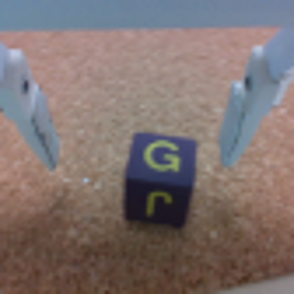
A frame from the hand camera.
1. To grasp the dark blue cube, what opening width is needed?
Approx. 3.2 cm
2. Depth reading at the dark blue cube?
Approx. 18.1 cm
